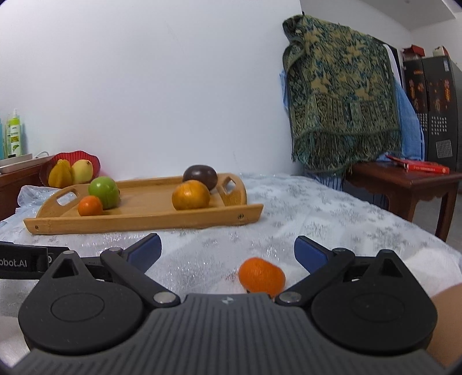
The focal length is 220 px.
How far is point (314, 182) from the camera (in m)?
0.560
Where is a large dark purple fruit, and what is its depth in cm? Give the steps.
Pixel: (204, 173)
Edges: (185, 170), (217, 181)
Apparent size = sqrt((217 - 185)^2 + (181 - 170)^2) = 34 px
Real size ≈ 6.2 cm
Depth = focal length * real size / apparent size = 220 * 6.2 / 34 = 40.1 cm
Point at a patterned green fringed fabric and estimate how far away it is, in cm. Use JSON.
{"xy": [340, 85], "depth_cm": 69.9}
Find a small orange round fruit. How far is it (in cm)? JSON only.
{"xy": [90, 206], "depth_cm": 26.6}
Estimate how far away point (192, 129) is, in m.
0.742
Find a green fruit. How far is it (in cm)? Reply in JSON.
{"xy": [103, 188], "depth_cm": 31.9}
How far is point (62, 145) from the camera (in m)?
0.653
